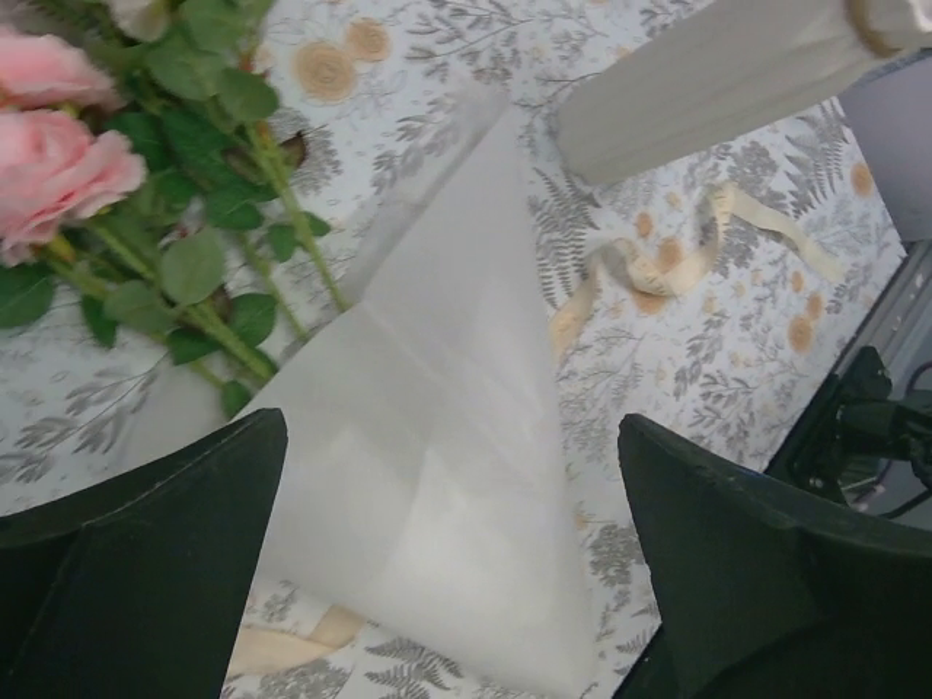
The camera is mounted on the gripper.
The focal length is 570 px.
1. Gripper shoves the flowers @ x=88, y=160 sideways, camera view: which way does it go, right or left?
A) left
B) right
A
2. A person stands in front of the camera, facing it. Which of their hands, right or left, is nearer to the flowers @ x=88, y=160?
A) right
B) left
A
